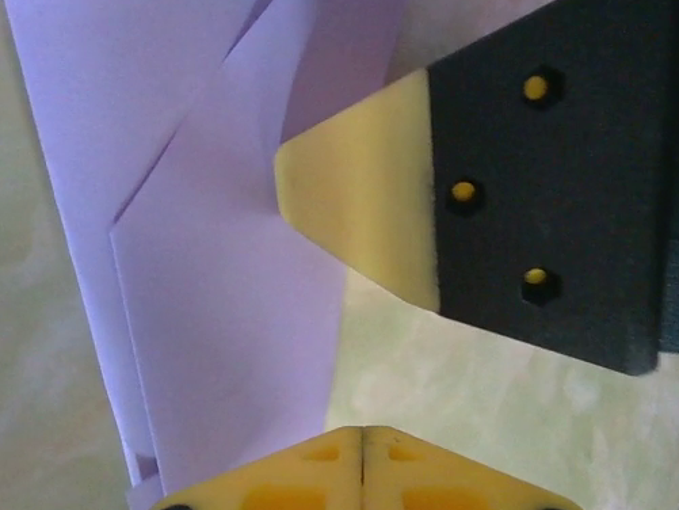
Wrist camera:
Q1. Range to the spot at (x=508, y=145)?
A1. 71 millimeters.

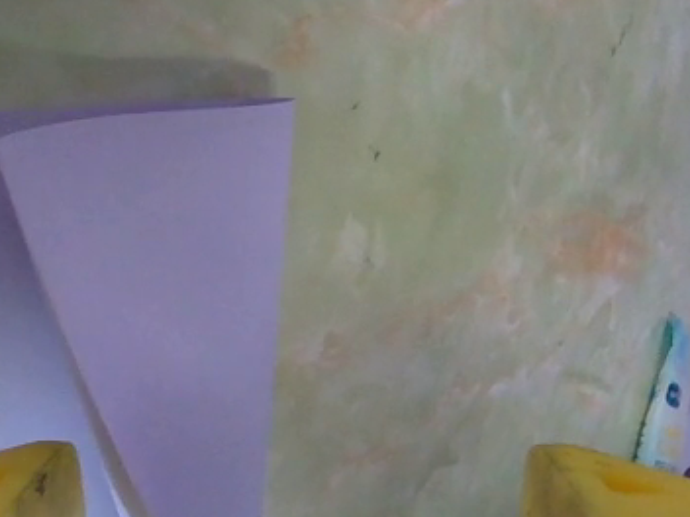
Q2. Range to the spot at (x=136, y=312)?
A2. 139 millimeters.

